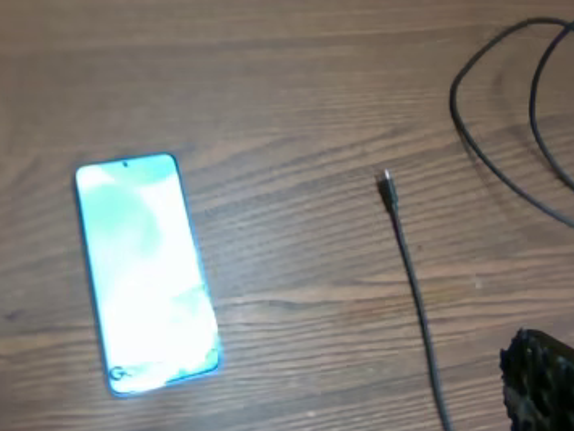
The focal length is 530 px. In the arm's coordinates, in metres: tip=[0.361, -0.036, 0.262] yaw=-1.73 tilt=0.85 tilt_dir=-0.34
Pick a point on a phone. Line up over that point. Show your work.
Phone: pixel (155, 310)
Spot straight below the gripper: (136, 375)
Offset right in the picture ~ 0.010 m
Offset up in the picture ~ 0.040 m
Picture right, in the arm's axes = (cos(yaw), sin(yaw)) = (cos(-1.73), sin(-1.73)) = (-0.159, -0.987)
Picture up, in the arm's axes = (-sin(yaw), cos(yaw)) = (0.987, -0.159)
Move = offset right * picture right + offset up * picture up = 0.010 * (-0.159, -0.987) + 0.040 * (0.987, -0.159) = (0.038, -0.016) m
New position = tip + move = (0.361, -0.036) + (0.038, -0.016) = (0.399, -0.052) m
Length of the move = sqrt(0.038**2 + (-0.016)**2) = 0.041 m
Lined up to begin with (within 0.02 m)? 0.041 >= 0.02, so no
